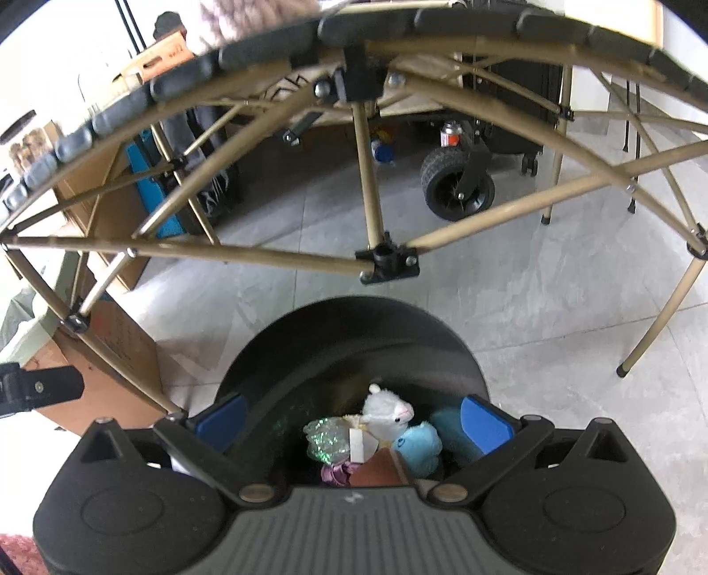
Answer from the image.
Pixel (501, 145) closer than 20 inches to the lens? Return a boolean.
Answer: False
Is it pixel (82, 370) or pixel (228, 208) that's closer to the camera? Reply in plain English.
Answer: pixel (82, 370)
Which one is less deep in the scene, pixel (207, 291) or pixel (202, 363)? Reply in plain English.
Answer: It looks like pixel (202, 363) is nearer.
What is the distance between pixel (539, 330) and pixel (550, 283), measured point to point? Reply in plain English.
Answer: Roughly 5.0 inches.
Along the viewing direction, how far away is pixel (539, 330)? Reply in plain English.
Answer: That's 21.2 inches.
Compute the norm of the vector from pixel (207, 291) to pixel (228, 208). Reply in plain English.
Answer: Somewhere around 8.2 inches.
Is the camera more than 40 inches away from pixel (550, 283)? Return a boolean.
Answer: False
